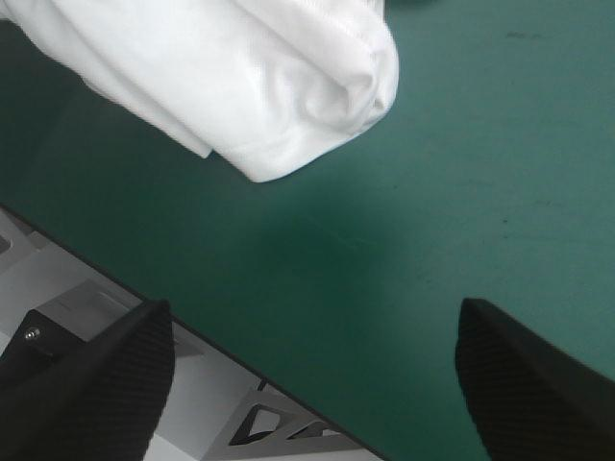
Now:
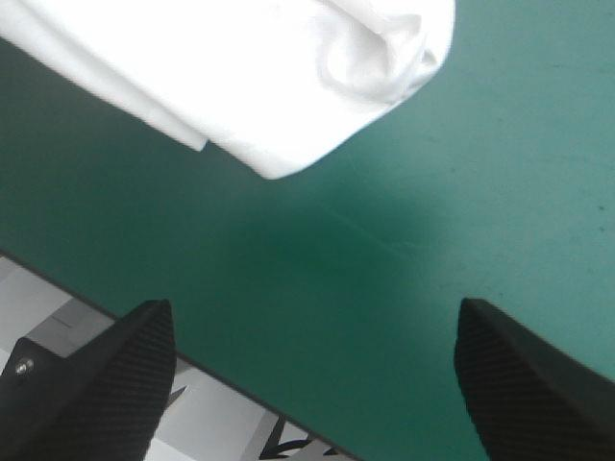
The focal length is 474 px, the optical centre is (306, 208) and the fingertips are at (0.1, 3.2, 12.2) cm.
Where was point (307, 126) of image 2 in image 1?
[287, 145]
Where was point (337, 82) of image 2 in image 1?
[312, 117]
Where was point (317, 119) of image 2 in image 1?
[295, 141]
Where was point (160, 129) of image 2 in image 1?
[178, 140]
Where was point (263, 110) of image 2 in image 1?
[255, 131]
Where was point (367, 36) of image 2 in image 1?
[334, 86]
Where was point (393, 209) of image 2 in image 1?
[350, 213]
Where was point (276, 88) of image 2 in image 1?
[266, 117]
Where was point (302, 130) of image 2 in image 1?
[283, 147]
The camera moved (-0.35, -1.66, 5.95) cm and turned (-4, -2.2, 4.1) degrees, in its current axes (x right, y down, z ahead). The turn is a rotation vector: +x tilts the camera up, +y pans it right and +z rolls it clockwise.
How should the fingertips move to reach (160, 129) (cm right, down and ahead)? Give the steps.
Match in image 1: (178, 140)
Lens distortion: small
Without the rotation = (178, 140) rotated by (4, 2.2, -4.1) degrees = (190, 115)
Shift in x = 190 − 160 = 30 px
Pixels from centre = 190 − 306 = -116 px
Depth = (focal length × move right − pixels from centre × move ahead) ÷ shift = (474 × (-0.35) − (-116) × 5.95) ÷ 30 = (-165.9 − (-690.2)) ÷ 30 = 524.3 ÷ 30 = 17.5 cm
Right of the camera = (x − centre x) × depth ÷ focal length = (160 − 306) × 17.5 ÷ 474 = -5.4 cm
Down from the camera = (y − centre y) × depth ÷ focal length = (129 − 208) × 17.5 ÷ 474 = -2.9 cm
From the fingertips = (right, down, depth) − fingertips = (-5.4, -2.9, 17.5) − (0.1, 3.2, 12.2) = (-5.5, -6.1, 5.3) cm
If I closed now, would that point be between the fingertips? no
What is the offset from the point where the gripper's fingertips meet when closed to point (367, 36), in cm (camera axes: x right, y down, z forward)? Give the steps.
Match in image 1: (334, 86)
Lens distortion: small
Without the rotation = (334, 86) rotated by (4, 2.2, -4.1) degrees = (343, 47)
Shift in x = 343 − 367 = -24 px
Pixels from centre = 343 − 306 = 37 px
Depth = (focal length × move right − pixels from centre × move ahead) ÷ shift = (474 × (-0.35) − 37 × 5.95) ÷ (-24) = (-165.9 − 220.15) ÷ (-24) = -386.05 ÷ (-24) = 16.1 cm
Right of the camera = (x − centre x) × depth ÷ focal length = (367 − 306) × 16.1 ÷ 474 = 2.1 cm
Down from the camera = (y − centre y) × depth ÷ focal length = (36 − 208) × 16.1 ÷ 474 = -5.8 cm
From the fingertips = (right, down, depth) − fingertips = (2.1, -5.8, 16.1) − (0.1, 3.2, 12.2) = (2.0, -9.0, 3.9) cm
If I closed now, would that point be between the fingertips? no
